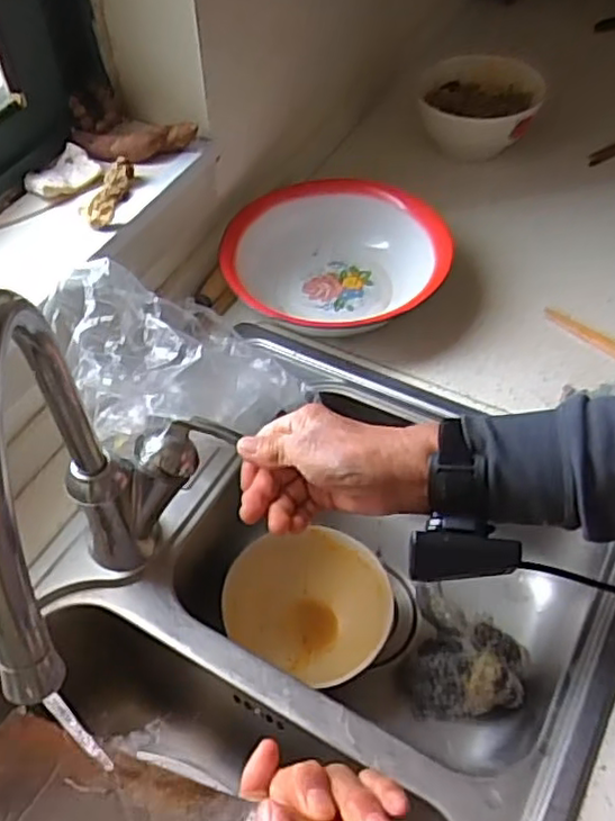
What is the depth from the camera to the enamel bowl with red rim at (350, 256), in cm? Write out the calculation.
Edge pixels: (218, 254), (455, 254)
True span across the line of sight ≈ 26.0 cm
Apparent span = 455 - 218 = 237 px
Focal length ≈ 730 px
Distance = focal length · true span / apparent span = 730 · 26.0 / 237 = 80.1 cm
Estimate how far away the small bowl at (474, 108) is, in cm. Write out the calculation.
Edge pixels: (417, 101), (543, 101)
True span across the line of sight ≈ 16.0 cm
Apparent span = 543 - 417 = 126 px
Distance = focal length · true span / apparent span = 730 · 16.0 / 126 = 92.7 cm
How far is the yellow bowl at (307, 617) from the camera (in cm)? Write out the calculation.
Edge pixels: (220, 607), (394, 607)
True span across the line of sight ≈ 16.8 cm
Apparent span = 394 - 220 = 174 px
Distance = focal length · true span / apparent span = 730 · 16.8 / 174 = 70.5 cm
